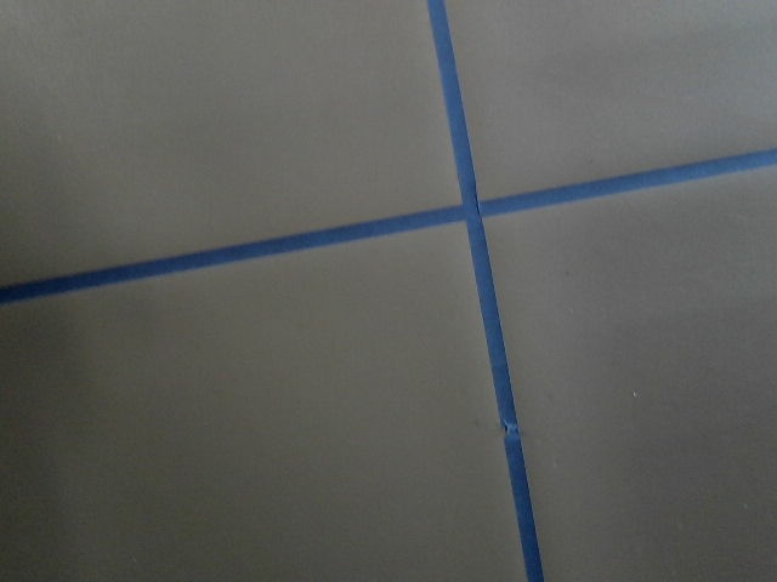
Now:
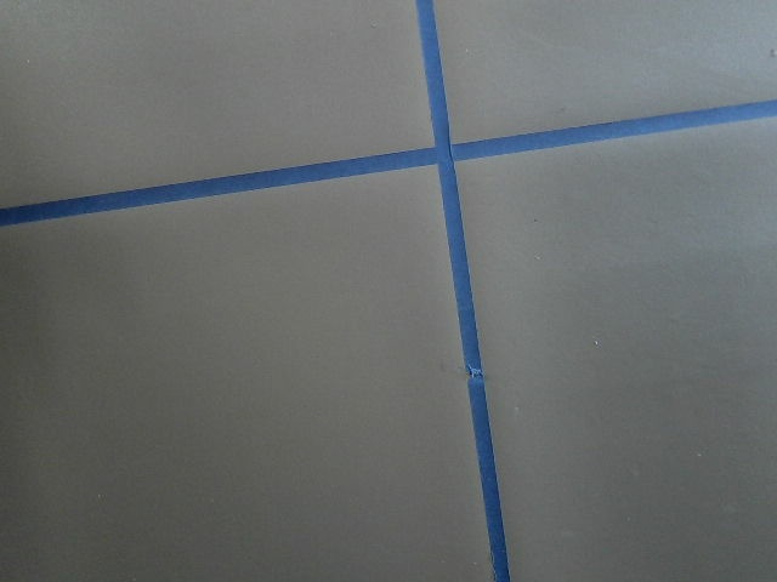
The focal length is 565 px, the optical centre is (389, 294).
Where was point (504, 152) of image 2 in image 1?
[533, 206]
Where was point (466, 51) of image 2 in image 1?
[491, 107]
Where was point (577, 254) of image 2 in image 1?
[611, 306]
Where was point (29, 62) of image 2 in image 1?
[59, 137]
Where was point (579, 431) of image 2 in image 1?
[620, 485]
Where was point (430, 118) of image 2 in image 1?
[456, 175]
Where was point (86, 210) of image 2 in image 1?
[118, 279]
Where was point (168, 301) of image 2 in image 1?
[200, 367]
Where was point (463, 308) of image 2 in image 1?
[496, 364]
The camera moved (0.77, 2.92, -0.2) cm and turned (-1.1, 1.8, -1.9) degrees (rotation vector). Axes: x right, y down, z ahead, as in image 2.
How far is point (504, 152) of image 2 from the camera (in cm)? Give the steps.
Same point in image 1: (533, 206)
Lens distortion: small
Without the rotation = (533, 206) rotated by (1.1, -1.8, 1.9) degrees = (518, 200)
Shift in y = 200 − 152 = 48 px
Pixels from centre = 200 − 294 = -94 px
Depth = (focal length × move down − pixels from centre × move ahead) ÷ shift = (565 × 2.92 − (-94) × (-0.2)) ÷ 48 = (1649.8 − 18.8) ÷ 48 = 1631 ÷ 48 = 34.0 cm
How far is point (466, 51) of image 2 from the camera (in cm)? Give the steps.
Same point in image 1: (491, 107)
Lens distortion: small
Without the rotation = (491, 107) rotated by (1.1, -1.8, 1.9) degrees = (480, 99)
Shift in y = 99 − 51 = 48 px
Pixels from centre = 99 − 294 = -195 px
Depth = (focal length × move down − pixels from centre × move ahead) ÷ shift = (565 × 2.92 − (-195) × (-0.2)) ÷ 48 = (1649.8 − 39) ÷ 48 = 1610.8 ÷ 48 = 33.6 cm
